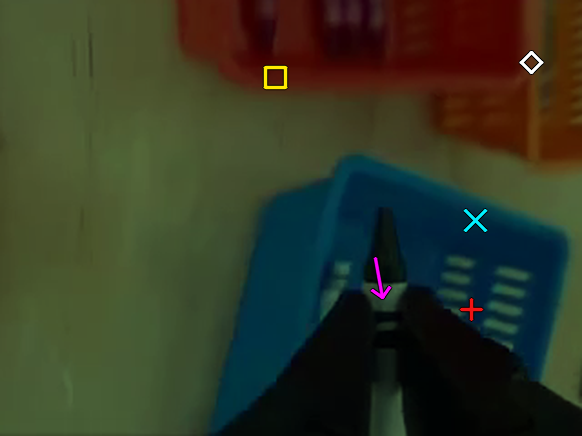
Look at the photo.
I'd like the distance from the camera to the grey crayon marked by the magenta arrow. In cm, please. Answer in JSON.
{"answer_cm": 9.9}

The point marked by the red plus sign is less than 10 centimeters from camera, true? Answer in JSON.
{"answer": false}

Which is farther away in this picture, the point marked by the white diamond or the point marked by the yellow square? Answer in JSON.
{"answer": "point marked by the white diamond"}

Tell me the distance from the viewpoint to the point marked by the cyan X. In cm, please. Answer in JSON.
{"answer_cm": 20.6}

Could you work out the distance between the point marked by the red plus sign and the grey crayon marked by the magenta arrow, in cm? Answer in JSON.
{"answer_cm": 15.5}

